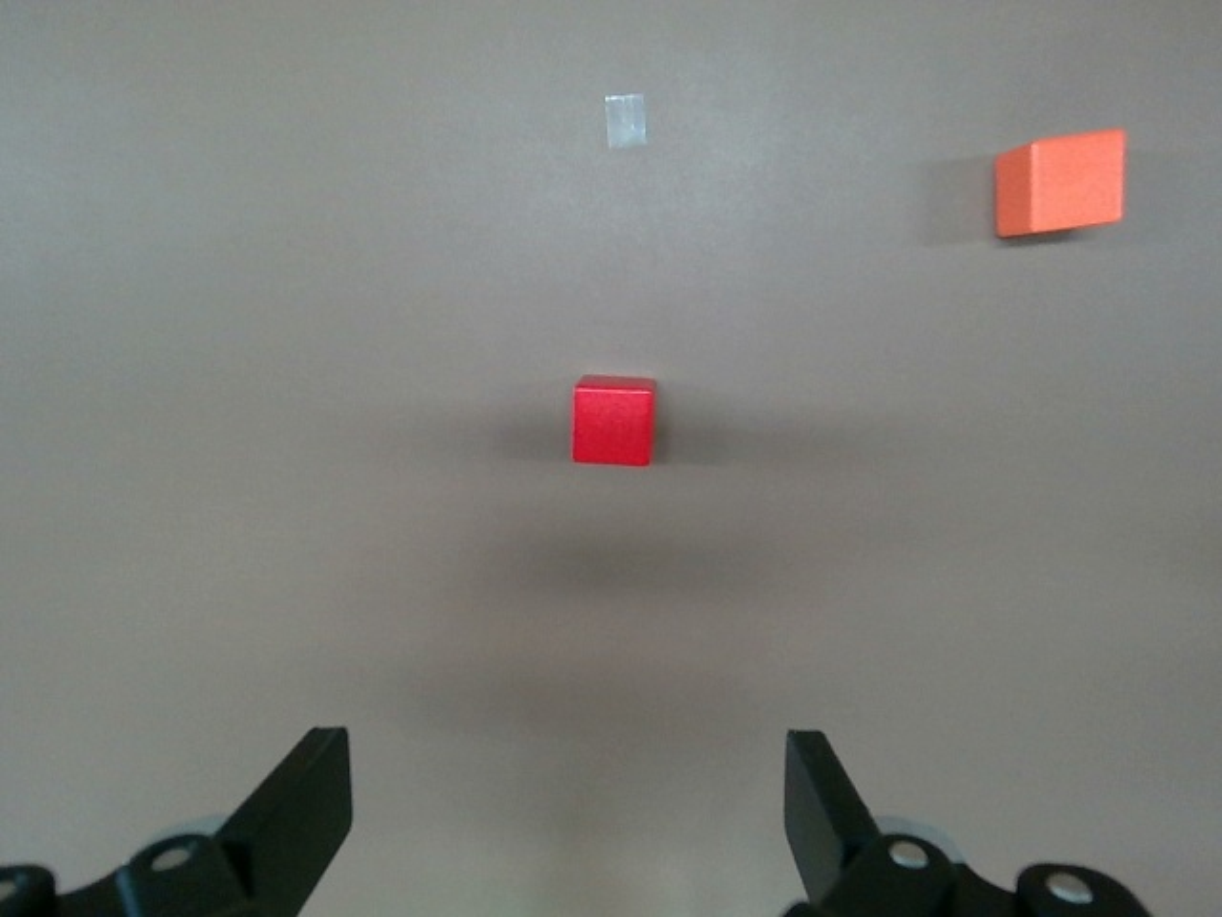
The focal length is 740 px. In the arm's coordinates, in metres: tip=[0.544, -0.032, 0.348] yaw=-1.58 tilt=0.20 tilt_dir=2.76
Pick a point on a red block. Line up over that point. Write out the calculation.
Red block: pixel (613, 405)
Going straight down, the gripper lands at: (635, 433)
Error right in the image ≈ -0.013 m
Error up in the image ≈ 0.017 m
Image right, in the arm's axes = (cos(yaw), sin(yaw)) = (cos(-1.58), sin(-1.58)) = (-0.009, -1.000)
Image up, in the arm's axes = (-sin(yaw), cos(yaw)) = (1.000, -0.009)
Move = error right × image right + error up × image up = -0.013 × (-0.009, -1.000) + 0.017 × (1.000, -0.009) = (0.017, 0.013) m
Target = tip + move = (0.544, -0.032) + (0.017, 0.013) = (0.561, -0.019) m
Distance to move = √(0.017² + 0.013²) = 0.021 m
Lined up already (within 0.02 m)? 0.021 ≥ 0.02, so no
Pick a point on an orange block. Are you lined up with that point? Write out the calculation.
Orange block: pixel (1058, 182)
Going straight down, the gripper lands at: (635, 433)
Error right in the image ≈ 0.238 m
Error up in the image ≈ 0.142 m
Image right, in the arm's axes = (cos(yaw), sin(yaw)) = (cos(-1.58), sin(-1.58)) = (-0.009, -1.000)
Image up, in the arm's axes = (-sin(yaw), cos(yaw)) = (1.000, -0.009)
Move = error right × image right + error up × image up = 0.238 × (-0.009, -1.000) + 0.142 × (1.000, -0.009) = (0.140, -0.239) m
Target = tip + move = (0.544, -0.032) + (0.140, -0.239) = (0.684, -0.271) m
Distance to move = √(0.140² + (-0.239)²) = 0.277 m
Lined up (within 0.02 m)? 0.277 ≥ 0.02, so no
